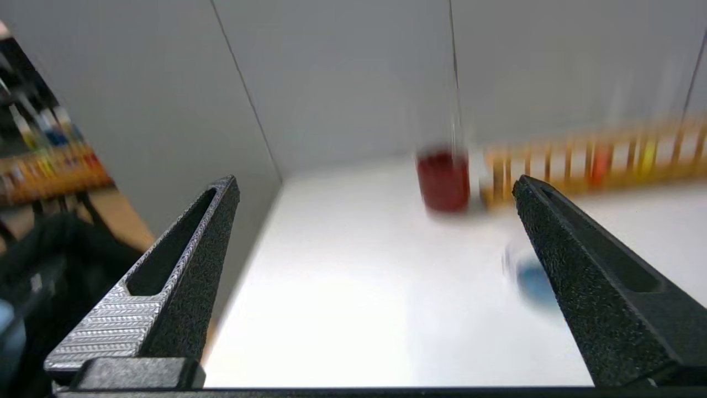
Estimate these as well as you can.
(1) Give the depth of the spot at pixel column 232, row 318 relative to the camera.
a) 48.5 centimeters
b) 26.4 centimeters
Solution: a
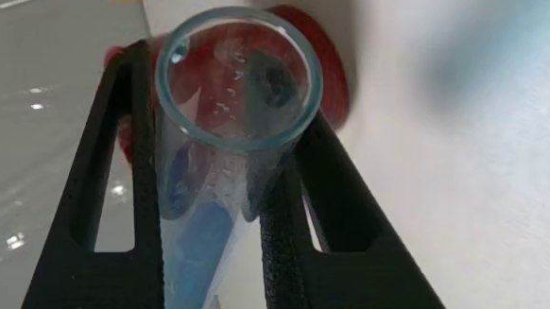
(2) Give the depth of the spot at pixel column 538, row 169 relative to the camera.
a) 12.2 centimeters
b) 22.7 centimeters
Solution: b
